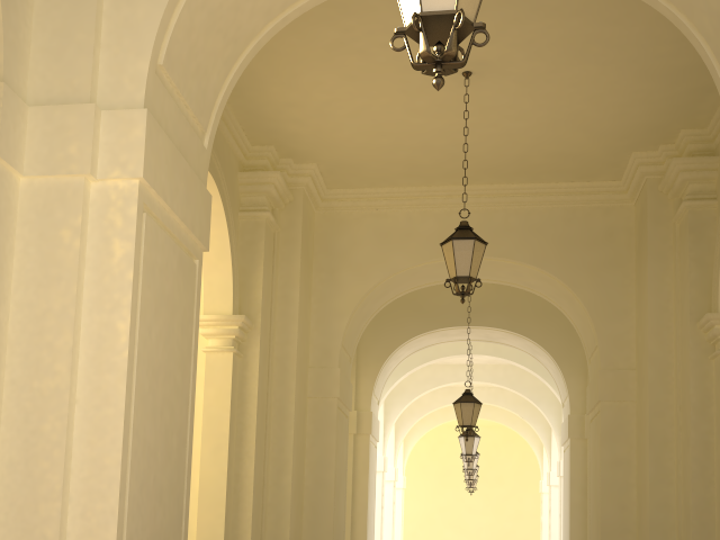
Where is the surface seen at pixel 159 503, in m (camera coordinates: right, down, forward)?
(-1.26, 1.46, 6.01)

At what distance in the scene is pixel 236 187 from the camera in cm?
1284

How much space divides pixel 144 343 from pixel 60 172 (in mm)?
1103

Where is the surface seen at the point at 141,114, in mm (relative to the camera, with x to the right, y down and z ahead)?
(-1293, -909, 5909)

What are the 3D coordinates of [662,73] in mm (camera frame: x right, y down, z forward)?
(3177, -2032, 11161)

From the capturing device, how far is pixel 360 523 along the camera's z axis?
1781 centimetres

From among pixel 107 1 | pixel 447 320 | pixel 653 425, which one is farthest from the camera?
pixel 447 320

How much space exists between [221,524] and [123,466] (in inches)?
254

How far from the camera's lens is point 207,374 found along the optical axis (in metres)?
12.1

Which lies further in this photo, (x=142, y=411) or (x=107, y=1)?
(x=107, y=1)

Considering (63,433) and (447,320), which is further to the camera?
(447,320)

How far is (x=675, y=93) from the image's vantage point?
1161cm

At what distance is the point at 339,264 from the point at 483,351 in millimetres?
9977

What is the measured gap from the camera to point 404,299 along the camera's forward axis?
18879 mm

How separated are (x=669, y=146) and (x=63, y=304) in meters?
9.34

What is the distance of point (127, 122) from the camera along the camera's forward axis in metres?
5.91

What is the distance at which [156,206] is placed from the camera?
6.15 metres

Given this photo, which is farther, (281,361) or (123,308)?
(281,361)

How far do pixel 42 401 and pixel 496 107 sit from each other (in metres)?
7.79

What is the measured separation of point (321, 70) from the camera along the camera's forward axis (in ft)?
36.5

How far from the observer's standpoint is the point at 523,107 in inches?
471

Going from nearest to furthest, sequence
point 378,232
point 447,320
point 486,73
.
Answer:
point 486,73 < point 378,232 < point 447,320

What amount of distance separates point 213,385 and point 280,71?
3.78 metres
